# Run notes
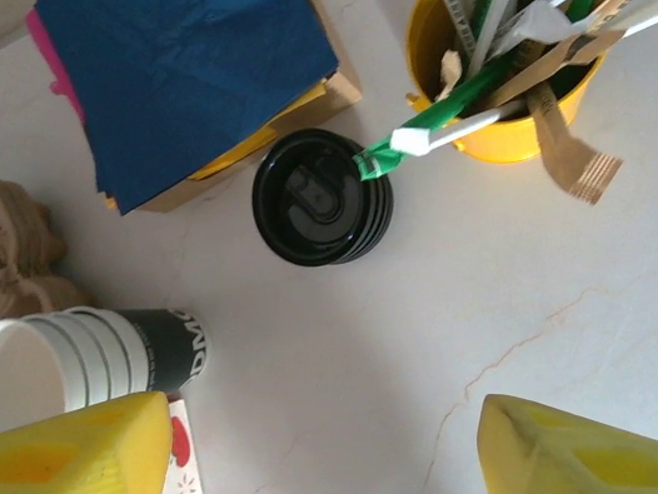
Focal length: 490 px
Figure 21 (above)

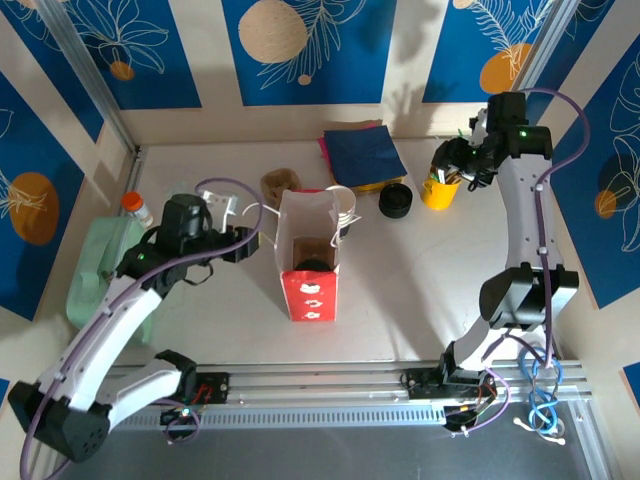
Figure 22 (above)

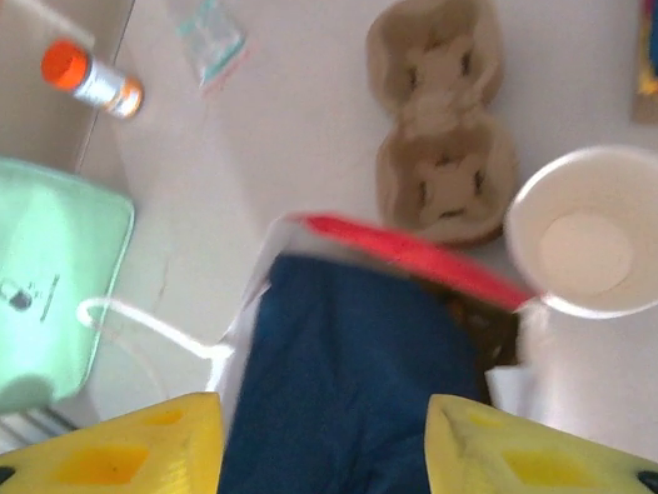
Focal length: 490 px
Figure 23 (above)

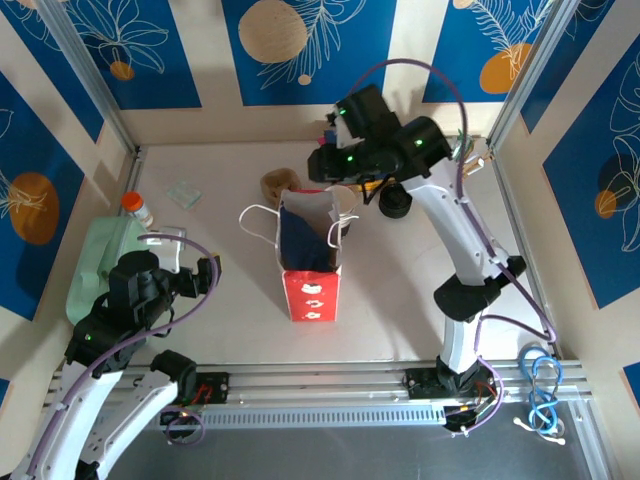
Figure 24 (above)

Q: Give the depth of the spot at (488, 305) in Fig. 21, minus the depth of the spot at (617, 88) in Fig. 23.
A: -6.2 cm
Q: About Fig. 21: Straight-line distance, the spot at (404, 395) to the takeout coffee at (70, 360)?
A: about 22.4 cm
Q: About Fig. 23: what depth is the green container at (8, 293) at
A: about 46.6 cm
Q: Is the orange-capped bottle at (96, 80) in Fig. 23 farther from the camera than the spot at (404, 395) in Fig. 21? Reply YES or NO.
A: YES
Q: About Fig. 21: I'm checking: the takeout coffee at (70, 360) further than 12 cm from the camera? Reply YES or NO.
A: YES
